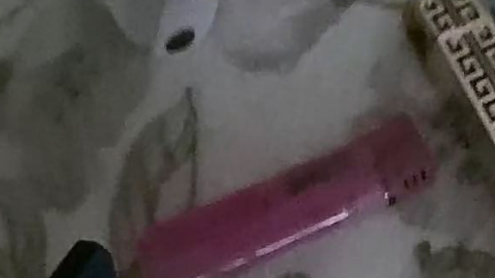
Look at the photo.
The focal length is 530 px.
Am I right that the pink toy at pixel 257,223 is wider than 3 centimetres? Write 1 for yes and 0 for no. 0
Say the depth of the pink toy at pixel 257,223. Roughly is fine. Around 13 centimetres.
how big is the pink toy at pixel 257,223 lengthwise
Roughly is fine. Around 8 centimetres.
